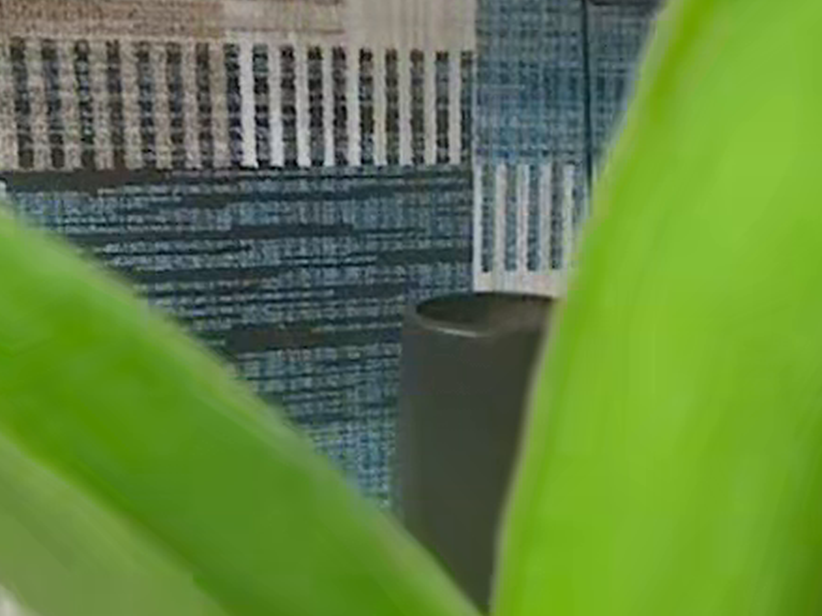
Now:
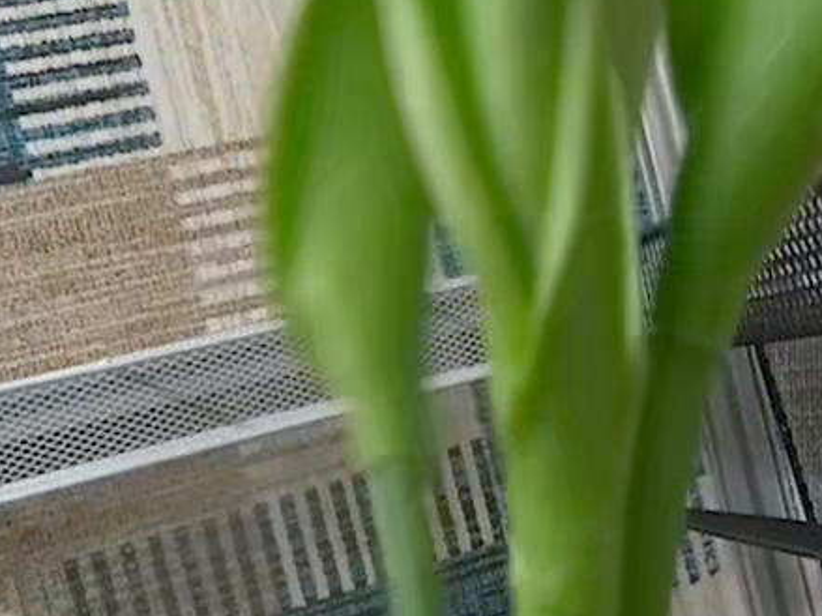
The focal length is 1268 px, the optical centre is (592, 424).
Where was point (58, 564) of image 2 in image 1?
[4, 38]
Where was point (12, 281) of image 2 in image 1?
out of view
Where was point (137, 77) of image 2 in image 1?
out of view
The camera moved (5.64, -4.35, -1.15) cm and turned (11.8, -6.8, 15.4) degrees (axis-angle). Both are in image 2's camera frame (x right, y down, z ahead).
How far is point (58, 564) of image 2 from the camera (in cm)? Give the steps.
In image 1: (4, 38)
Lens distortion: small, but non-square pixels can throw off triangulation
Depth: about 68.9 cm
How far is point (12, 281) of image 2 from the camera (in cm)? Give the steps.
In image 1: out of view, so can't triangulate
Depth: about 68.4 cm
